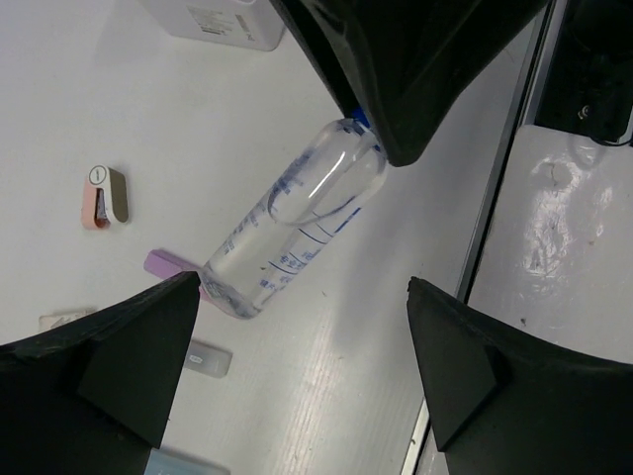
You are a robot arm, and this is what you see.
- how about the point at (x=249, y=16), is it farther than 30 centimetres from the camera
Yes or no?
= Yes.
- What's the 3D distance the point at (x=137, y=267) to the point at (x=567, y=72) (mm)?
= 448
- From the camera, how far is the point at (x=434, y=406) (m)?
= 0.112
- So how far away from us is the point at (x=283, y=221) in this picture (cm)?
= 14.4
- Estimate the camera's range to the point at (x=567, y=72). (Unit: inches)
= 13.5
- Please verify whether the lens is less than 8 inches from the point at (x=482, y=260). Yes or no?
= No.
